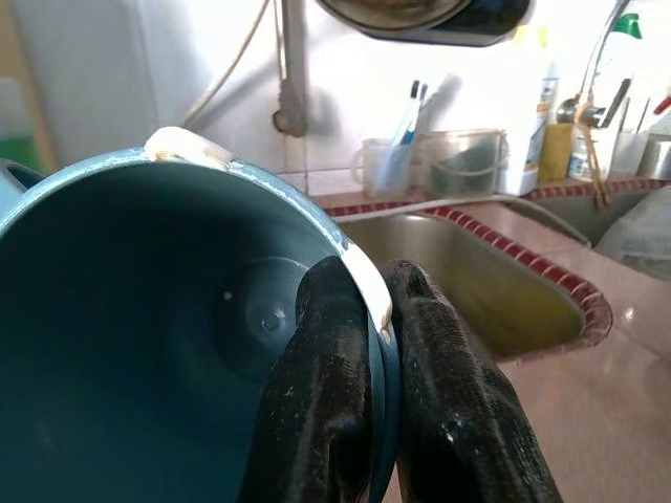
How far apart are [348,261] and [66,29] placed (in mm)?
558

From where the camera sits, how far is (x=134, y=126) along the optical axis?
0.523 metres

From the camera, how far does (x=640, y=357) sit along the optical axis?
11.17 inches

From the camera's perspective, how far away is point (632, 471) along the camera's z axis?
0.671 feet

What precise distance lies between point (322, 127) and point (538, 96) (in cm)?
29.3

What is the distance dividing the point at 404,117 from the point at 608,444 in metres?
0.438

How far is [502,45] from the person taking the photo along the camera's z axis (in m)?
0.605

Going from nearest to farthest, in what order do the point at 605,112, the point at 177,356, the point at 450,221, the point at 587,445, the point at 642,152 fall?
the point at 177,356 → the point at 587,445 → the point at 450,221 → the point at 605,112 → the point at 642,152

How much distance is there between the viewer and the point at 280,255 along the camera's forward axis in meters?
0.141

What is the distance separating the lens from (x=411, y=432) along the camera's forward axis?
0.060 metres

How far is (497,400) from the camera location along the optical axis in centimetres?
5.9

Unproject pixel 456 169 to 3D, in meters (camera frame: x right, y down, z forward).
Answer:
(0.158, -0.108, 0.556)

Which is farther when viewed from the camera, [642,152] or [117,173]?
[642,152]

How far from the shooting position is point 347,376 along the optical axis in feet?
0.194

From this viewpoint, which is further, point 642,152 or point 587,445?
point 642,152

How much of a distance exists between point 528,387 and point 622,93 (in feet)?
1.835

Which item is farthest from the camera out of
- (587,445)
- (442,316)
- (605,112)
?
(605,112)

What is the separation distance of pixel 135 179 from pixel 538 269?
1.376 ft

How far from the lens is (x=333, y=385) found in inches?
2.28

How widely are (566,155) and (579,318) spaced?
445mm

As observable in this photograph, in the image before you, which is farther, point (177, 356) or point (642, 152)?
point (642, 152)

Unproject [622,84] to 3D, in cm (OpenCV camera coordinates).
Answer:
(41.6, -24.3, 61.1)

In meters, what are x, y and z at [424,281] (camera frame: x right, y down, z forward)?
(0.017, 0.006, 0.082)
